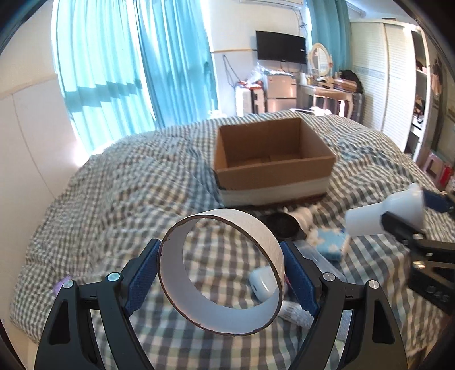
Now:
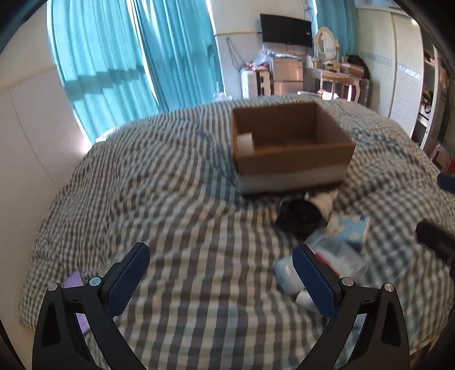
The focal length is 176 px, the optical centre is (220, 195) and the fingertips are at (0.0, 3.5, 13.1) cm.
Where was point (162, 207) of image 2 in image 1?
[147, 218]
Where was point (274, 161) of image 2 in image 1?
[253, 176]
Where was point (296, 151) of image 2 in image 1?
[273, 166]
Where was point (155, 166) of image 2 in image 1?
[144, 180]
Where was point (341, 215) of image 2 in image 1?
[321, 227]
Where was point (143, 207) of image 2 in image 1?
[130, 218]
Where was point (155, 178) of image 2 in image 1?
[143, 192]
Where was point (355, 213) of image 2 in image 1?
[336, 226]
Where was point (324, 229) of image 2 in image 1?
[302, 242]
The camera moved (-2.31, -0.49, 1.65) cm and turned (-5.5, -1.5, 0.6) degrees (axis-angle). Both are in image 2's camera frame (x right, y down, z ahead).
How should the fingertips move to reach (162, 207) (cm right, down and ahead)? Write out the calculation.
Same point in image 1: (147, 218)
Lens distortion: too large to triangulate
Depth by eye ≈ 23.5 cm
Right of the camera ≈ -8.2 cm
Down from the camera ≈ 1.7 cm
From the fingertips = (right, down, depth) − fingertips = (-8.2, 1.7, 23.5) − (0.0, 3.5, 13.1) = (-8.2, -1.8, 10.4) cm
Would the fingertips close on that exact spot? no
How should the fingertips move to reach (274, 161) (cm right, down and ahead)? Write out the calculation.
Same point in image 1: (253, 176)
Lens distortion: too large to triangulate
Depth by eye ≈ 25.5 cm
Right of the camera ≈ 8.2 cm
Down from the camera ≈ -5.2 cm
From the fingertips = (right, down, depth) − fingertips = (8.2, -5.2, 25.5) − (0.0, 3.5, 13.1) = (8.2, -8.7, 12.4) cm
Would the fingertips close on that exact spot? no
